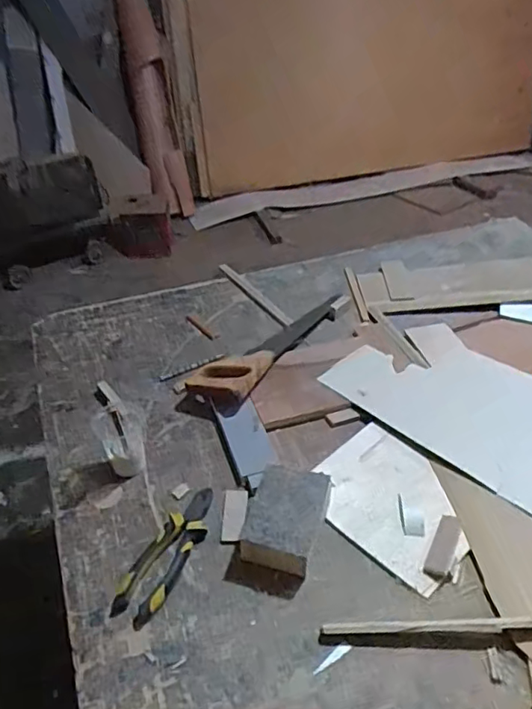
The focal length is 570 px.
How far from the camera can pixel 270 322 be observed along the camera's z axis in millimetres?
1091

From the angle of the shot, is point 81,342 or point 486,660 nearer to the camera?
point 486,660

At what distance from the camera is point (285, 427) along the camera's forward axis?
0.89m

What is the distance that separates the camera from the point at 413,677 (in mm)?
599

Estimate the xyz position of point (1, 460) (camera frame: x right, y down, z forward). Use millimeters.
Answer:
(-877, 354, 1894)

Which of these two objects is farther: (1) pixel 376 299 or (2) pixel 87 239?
(2) pixel 87 239

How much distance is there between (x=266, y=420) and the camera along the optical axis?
891 millimetres

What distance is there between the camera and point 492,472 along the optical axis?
78.7 cm

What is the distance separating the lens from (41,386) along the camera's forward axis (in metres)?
0.99

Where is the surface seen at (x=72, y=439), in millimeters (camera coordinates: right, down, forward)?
(-300, 131, 884)

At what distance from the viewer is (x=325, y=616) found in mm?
652

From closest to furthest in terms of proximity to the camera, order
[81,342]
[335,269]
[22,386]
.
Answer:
[81,342], [335,269], [22,386]

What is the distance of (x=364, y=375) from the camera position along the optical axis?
3.146ft

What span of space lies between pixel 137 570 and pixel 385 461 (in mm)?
367

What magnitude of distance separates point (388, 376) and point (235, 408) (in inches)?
10.43

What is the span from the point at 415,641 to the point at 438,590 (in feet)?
0.23

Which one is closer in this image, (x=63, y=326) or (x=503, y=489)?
(x=503, y=489)

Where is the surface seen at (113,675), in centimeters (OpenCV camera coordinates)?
(-16.3, 34.2, 60.7)

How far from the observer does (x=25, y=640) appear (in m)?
1.34

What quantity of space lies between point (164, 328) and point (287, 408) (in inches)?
13.82

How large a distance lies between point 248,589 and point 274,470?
0.488 ft

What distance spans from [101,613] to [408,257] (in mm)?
990

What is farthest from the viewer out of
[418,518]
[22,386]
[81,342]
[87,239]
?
[87,239]
